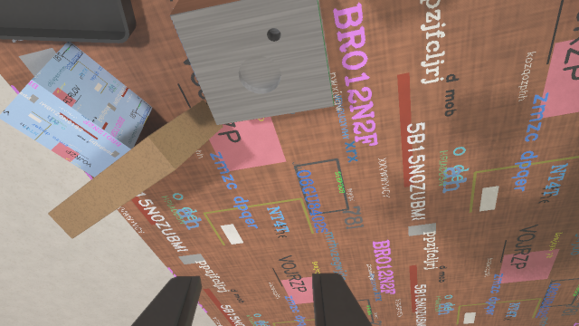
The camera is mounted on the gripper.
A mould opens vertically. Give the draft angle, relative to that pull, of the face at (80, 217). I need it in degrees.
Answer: 69
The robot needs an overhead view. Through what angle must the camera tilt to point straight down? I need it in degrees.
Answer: 44
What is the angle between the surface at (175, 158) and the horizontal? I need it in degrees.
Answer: 90
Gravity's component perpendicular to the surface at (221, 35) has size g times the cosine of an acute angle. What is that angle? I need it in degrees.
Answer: 0
